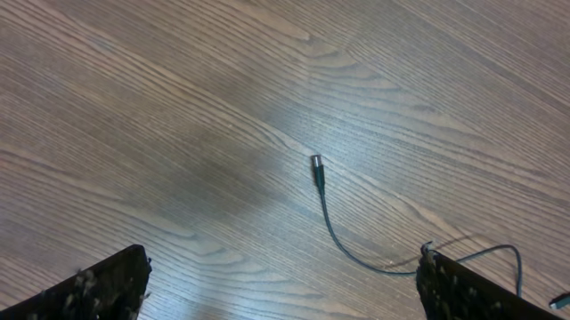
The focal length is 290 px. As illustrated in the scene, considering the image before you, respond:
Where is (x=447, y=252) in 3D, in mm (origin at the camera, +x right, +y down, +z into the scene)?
(217, 125, 387)

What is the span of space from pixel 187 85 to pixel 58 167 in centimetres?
18.2

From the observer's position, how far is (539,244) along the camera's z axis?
39.7 centimetres

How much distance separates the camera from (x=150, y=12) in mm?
340

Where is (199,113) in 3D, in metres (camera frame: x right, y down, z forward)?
(-0.106, -0.057, 0.351)

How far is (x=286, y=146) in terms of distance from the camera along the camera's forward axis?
36.2cm

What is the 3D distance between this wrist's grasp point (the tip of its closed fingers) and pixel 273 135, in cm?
27.3

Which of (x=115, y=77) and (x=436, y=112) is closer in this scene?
(x=115, y=77)

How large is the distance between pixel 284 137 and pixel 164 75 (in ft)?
0.534

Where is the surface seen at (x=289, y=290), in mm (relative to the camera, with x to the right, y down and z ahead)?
(4, 168, 373)

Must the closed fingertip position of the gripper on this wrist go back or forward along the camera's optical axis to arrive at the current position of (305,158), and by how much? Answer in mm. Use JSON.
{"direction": "forward", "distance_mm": 269}

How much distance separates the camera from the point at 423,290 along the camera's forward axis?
9.2cm

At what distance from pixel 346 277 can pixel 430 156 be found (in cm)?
19.4

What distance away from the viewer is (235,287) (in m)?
0.367

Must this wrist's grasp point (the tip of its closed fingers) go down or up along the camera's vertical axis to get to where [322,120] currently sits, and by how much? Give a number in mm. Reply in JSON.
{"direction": "up", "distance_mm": 84}

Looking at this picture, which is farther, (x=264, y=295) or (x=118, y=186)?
(x=264, y=295)

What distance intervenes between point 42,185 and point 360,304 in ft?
1.387

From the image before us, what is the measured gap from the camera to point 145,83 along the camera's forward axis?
34.4 cm

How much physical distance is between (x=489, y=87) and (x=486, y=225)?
185 millimetres

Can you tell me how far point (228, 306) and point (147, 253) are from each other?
121 millimetres

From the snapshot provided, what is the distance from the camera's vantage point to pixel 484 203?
1.272ft

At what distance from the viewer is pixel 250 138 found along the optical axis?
1.174 ft

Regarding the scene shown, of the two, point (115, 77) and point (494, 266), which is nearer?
point (115, 77)

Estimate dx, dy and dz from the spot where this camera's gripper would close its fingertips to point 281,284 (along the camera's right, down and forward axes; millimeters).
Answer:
(-5, 127, 276)

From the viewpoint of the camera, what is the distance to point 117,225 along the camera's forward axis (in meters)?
0.350
